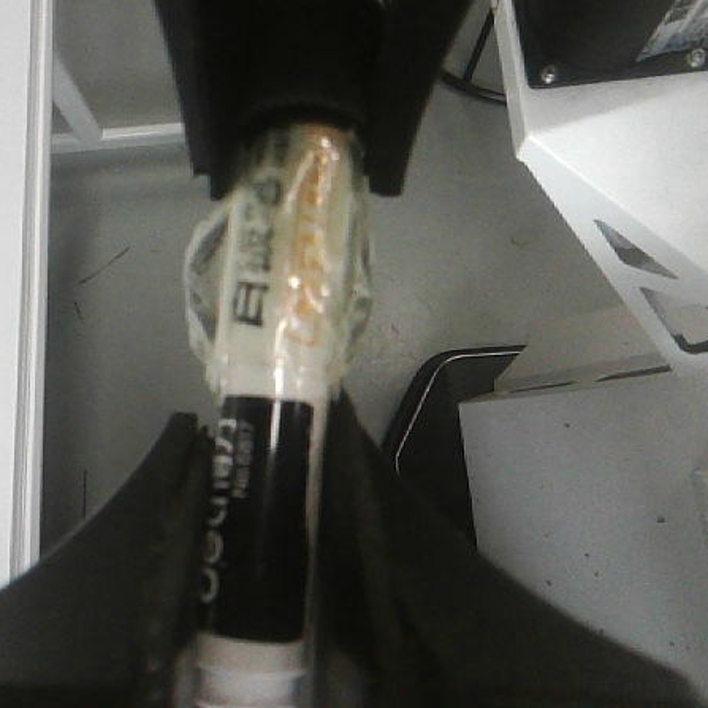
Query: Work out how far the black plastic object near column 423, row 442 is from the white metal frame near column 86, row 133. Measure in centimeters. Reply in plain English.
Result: 64.3 cm
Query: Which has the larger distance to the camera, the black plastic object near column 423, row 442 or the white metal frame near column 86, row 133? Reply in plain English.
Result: The white metal frame is the more distant one.
